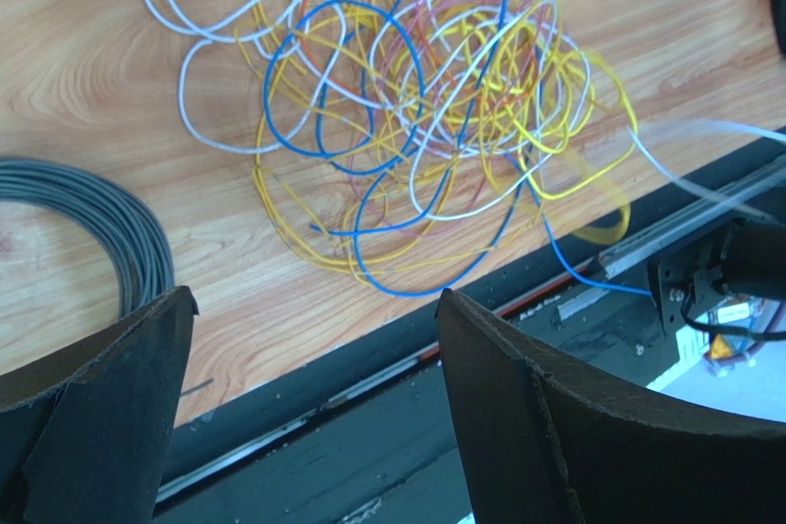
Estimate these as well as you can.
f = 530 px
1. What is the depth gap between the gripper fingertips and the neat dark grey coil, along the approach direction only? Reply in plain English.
Roughly 2.8 in ahead of the tips.
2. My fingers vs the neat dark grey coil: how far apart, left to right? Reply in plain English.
For the neat dark grey coil: 4.6 in left.
